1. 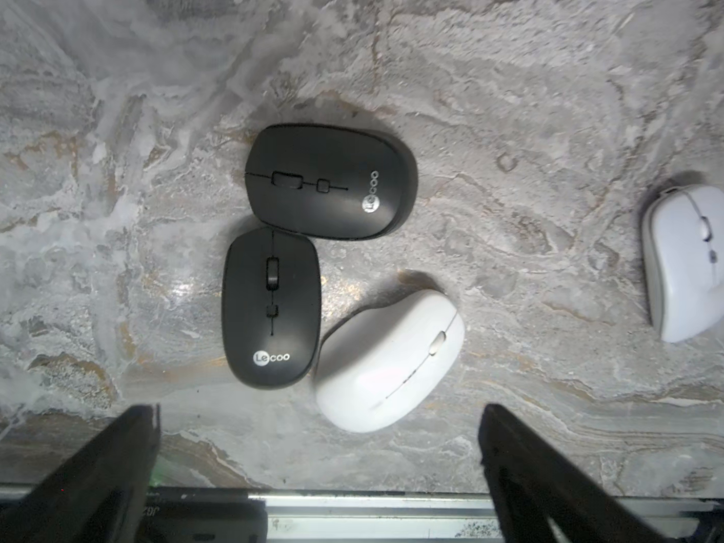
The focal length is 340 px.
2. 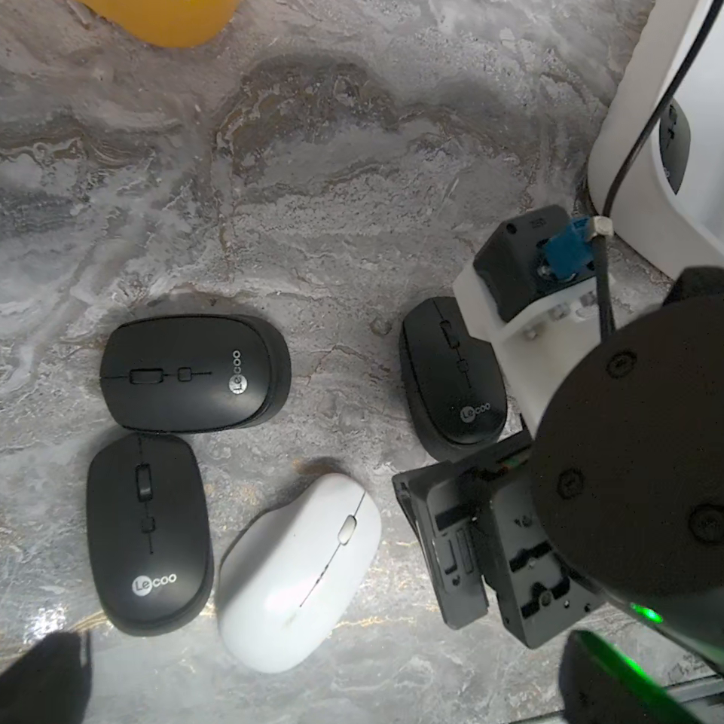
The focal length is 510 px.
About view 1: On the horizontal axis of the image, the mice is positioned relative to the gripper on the right.
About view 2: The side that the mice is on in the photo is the left.
